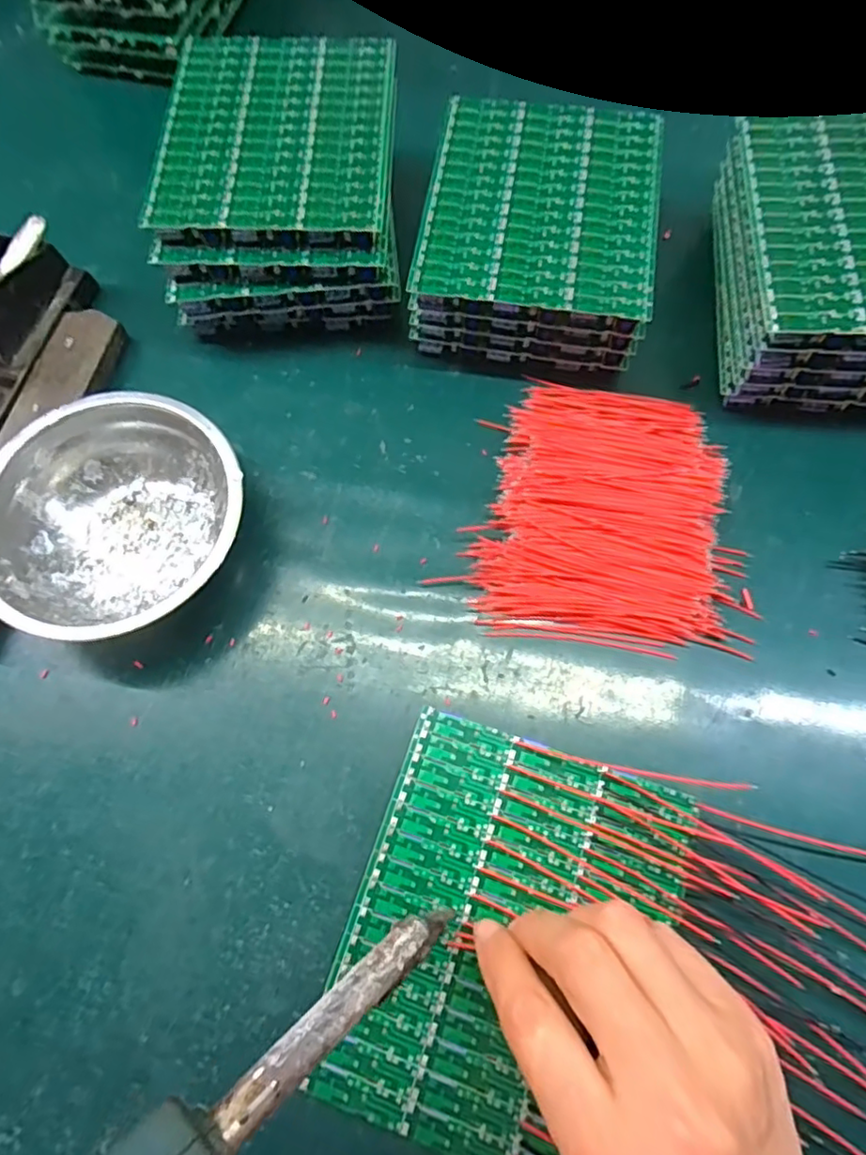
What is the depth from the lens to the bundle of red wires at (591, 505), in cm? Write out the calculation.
Edge pixels: (438, 577), (743, 575)
True span parallel to the image plane: about 15.9 cm
Span in the image = sqrt((743 - 438)^2 + (577 - 575)^2) = 305 px
Focal length: about 610 px
Distance from the camera = focal length * true span / span in the image = 610 * 15.9 / 305 = 31.8 cm
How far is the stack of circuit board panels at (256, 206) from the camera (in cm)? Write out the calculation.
Edge pixels: (265, 36), (265, 332)
True span parallel to the image plane: about 17.7 cm
Span in the image = 332 - 36 = 296 px
Distance from the camera = focal length * true span / span in the image = 610 * 17.7 / 296 = 36.5 cm
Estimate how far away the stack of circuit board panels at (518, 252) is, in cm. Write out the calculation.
Edge pixels: (534, 103), (534, 368)
True span parallel to the image plane: about 15.5 cm
Span in the image = 368 - 103 = 265 px
Distance from the camera = focal length * true span / span in the image = 610 * 15.5 / 265 = 35.7 cm
